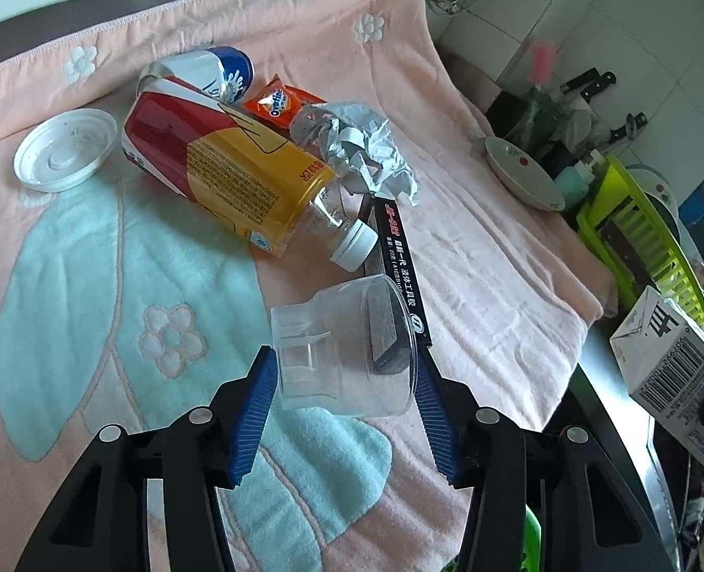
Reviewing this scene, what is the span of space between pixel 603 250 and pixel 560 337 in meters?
0.245

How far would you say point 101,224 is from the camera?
15.8cm

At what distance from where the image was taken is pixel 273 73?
0.323 meters

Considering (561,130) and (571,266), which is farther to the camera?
(561,130)

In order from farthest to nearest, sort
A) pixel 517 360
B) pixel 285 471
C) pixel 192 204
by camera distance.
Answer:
1. pixel 517 360
2. pixel 192 204
3. pixel 285 471

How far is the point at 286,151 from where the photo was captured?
0.164m

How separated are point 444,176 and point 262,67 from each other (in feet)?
0.869

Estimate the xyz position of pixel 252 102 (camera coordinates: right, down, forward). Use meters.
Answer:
(-0.096, -0.176, 0.263)

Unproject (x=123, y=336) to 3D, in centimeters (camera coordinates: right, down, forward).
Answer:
(-12.0, 2.8, 13.6)

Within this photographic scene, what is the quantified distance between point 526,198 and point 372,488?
46.6 centimetres

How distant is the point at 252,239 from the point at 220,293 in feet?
0.121

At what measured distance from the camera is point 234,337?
0.165 metres

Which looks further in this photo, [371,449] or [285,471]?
[371,449]

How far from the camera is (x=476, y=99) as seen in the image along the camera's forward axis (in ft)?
1.724

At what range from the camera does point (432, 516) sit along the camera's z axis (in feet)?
0.453

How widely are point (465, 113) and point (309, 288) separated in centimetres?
42.9

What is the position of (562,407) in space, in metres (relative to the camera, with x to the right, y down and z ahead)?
(0.278, 0.163, 0.335)

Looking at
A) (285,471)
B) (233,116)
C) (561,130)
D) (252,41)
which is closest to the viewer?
(285,471)

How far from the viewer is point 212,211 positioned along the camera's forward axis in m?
0.173

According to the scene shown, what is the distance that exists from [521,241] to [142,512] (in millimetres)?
424

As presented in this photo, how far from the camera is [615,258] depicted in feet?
1.257

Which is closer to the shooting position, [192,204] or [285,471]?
[285,471]

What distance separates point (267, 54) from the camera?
30.5cm
